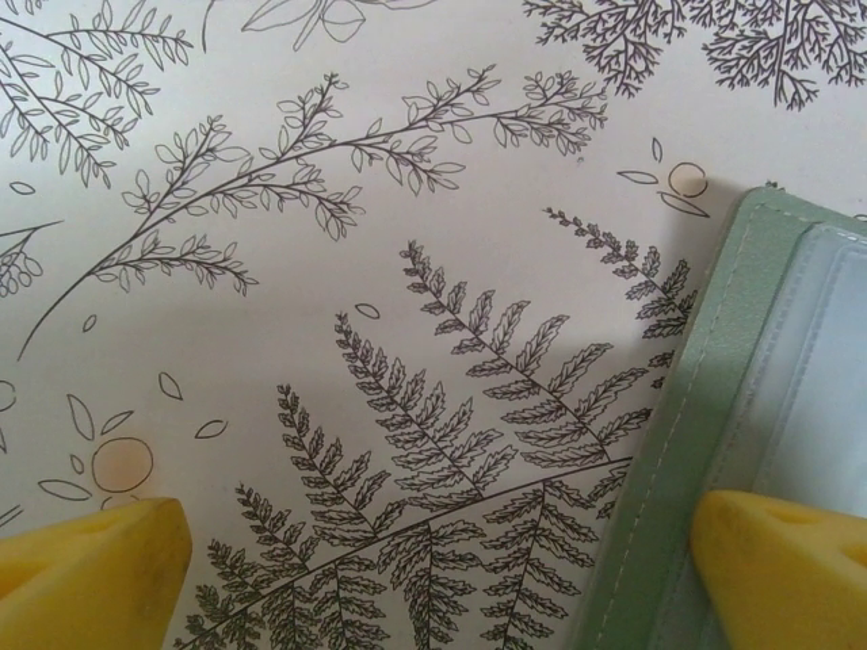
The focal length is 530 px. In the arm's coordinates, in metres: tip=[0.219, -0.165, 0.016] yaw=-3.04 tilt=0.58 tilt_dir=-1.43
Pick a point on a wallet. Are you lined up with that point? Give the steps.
Wallet: at (759, 379)
Where the gripper would land: (449, 511)
Gap right in the image ≈ 0.056 m
Gap up in the image ≈ 0.023 m
Image right, in the arm's axes = (cos(yaw), sin(yaw)) = (cos(-3.04), sin(-3.04)) = (-0.995, -0.101)
Image up, in the arm's axes = (-sin(yaw), cos(yaw)) = (0.101, -0.995)
Move = gap right * image right + gap up * image up = 0.056 * (-0.995, -0.101) + 0.023 * (0.101, -0.995) = (-0.053, -0.029) m
New position = tip + move = (0.219, -0.165) + (-0.053, -0.029) = (0.166, -0.194) m
Distance to move = sqrt((-0.053)^2 + (-0.029)^2) = 0.060 m
Lined up (within 0.02 m)? 0.060 >= 0.02, so no
